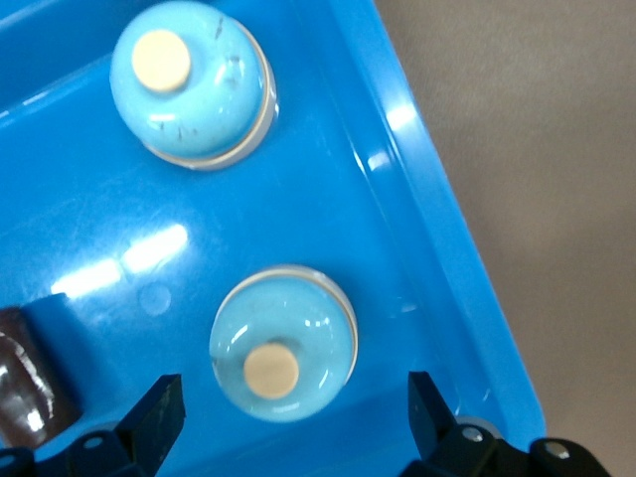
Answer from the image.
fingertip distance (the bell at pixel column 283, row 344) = 3.3 centimetres
